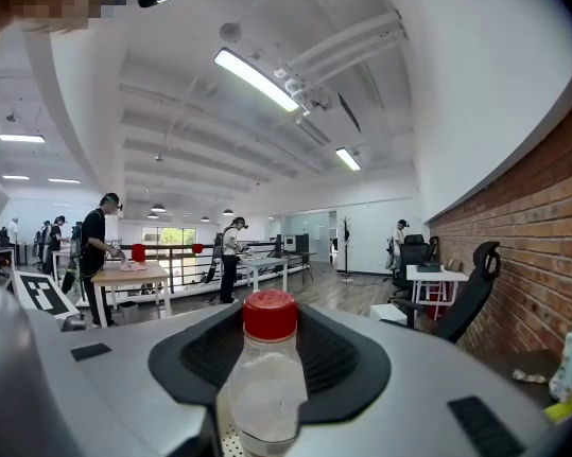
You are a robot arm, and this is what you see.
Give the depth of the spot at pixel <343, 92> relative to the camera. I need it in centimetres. That's 194.7 centimetres.
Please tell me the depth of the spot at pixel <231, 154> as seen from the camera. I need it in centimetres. Close to 395.8 centimetres.
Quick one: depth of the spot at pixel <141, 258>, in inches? The camera is 78.9 inches from the spot at pixel <141, 258>.
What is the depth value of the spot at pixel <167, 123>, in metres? Roughly 2.589 metres from the viewpoint.
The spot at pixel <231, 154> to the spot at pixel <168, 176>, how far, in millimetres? I get 2563 millimetres.
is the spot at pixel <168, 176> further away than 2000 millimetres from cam yep
